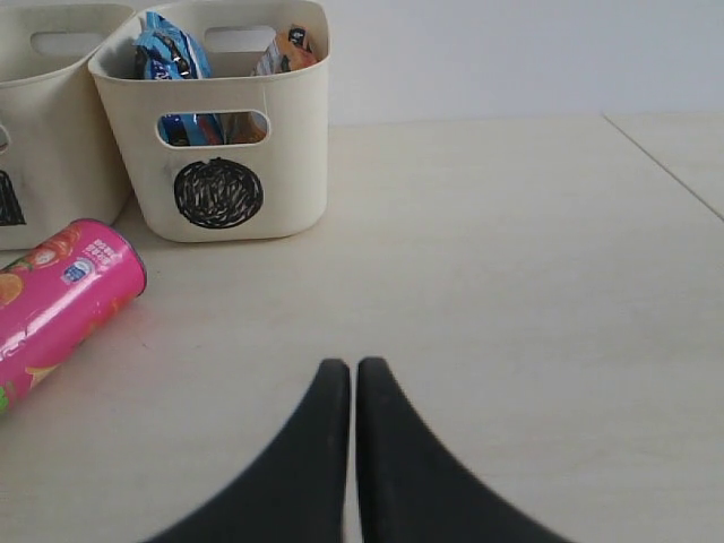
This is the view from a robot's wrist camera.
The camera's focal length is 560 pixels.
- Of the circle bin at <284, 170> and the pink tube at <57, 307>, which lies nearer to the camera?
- The pink tube
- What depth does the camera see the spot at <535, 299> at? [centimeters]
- Approximately 40.9 cm
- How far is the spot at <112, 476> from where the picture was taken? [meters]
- Approximately 0.297 m
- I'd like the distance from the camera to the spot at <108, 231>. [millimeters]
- Approximately 377 mm
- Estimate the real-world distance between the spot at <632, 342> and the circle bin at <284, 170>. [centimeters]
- Approximately 27.6 cm
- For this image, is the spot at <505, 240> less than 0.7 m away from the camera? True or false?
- True
